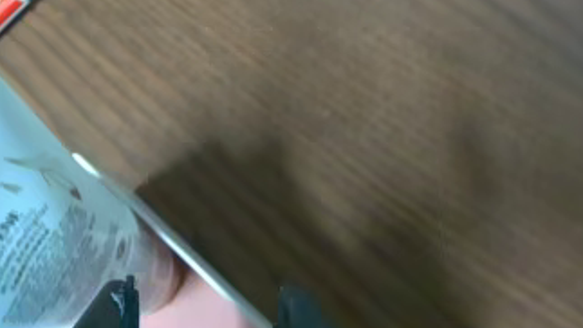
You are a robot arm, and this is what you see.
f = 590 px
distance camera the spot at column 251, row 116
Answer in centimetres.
That's 33.1 cm.
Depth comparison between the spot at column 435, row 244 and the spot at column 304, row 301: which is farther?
It would be the spot at column 435, row 244.
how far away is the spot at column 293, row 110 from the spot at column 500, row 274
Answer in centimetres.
13.3 cm
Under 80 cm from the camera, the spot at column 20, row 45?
yes
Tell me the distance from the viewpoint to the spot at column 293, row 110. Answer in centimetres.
The depth is 33.2 cm.
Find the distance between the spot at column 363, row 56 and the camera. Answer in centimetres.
34.0 cm.
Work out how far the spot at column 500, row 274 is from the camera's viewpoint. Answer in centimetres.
Somewhere near 31.3 cm.
